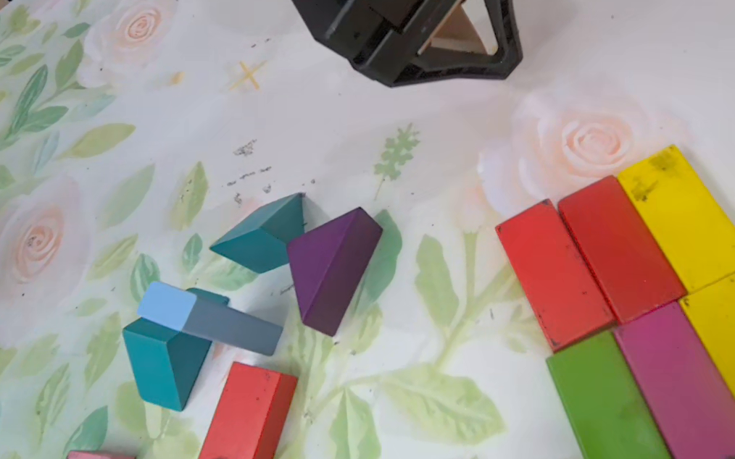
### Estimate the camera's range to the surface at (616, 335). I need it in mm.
184 millimetres.

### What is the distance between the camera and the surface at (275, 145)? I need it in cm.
32.8 centimetres.

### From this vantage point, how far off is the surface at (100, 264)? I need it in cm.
35.3 centimetres.

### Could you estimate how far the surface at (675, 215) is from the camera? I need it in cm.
18.8 centimetres.

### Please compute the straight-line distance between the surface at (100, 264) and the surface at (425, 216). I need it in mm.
216 millimetres.

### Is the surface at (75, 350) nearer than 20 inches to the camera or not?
Yes.

